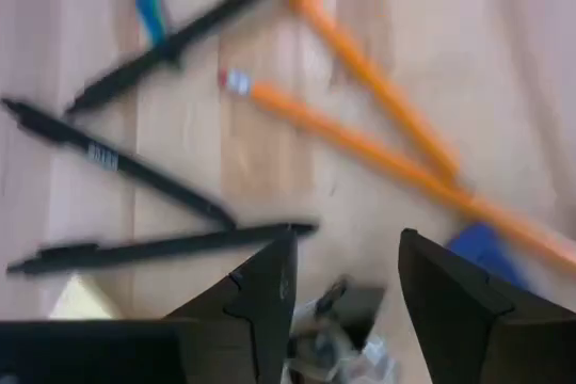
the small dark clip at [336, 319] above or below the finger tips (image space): below
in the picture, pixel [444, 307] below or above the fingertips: below
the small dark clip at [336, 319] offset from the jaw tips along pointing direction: 0.020 metres
